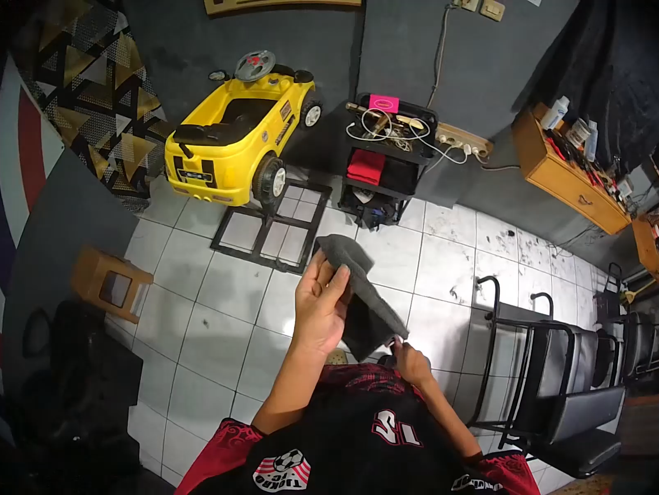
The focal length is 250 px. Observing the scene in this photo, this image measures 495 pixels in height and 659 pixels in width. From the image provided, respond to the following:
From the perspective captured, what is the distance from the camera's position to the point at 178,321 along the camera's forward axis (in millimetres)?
1251

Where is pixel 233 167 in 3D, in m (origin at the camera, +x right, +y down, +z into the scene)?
(-0.271, -0.226, 0.655)

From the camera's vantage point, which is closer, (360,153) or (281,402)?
(281,402)

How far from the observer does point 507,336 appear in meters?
1.24

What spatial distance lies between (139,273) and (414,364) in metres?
1.66

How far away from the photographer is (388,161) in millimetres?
1203

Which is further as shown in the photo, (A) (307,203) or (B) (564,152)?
(A) (307,203)

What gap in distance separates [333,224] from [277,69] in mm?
910

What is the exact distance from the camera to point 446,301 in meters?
1.29

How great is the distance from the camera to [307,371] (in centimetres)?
29.1

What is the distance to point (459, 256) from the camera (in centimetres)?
141.2

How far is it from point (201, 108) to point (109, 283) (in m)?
1.39

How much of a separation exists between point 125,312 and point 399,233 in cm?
185.2

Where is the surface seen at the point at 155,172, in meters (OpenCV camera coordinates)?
(-1.367, -0.593, 1.575)

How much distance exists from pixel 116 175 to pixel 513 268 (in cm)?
275.0

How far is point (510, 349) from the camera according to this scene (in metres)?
1.18

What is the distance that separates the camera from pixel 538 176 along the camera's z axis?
2.338 feet

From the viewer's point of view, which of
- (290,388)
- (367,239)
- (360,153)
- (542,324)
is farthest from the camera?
(367,239)

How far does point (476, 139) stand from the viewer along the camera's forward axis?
3.176 feet

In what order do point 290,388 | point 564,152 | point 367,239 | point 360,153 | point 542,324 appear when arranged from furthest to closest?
point 367,239 → point 360,153 → point 542,324 → point 564,152 → point 290,388

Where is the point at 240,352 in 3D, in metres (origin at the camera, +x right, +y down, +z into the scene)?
(-0.474, 0.554, 1.203)

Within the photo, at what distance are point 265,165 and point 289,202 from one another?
810mm

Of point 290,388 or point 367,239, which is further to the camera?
point 367,239
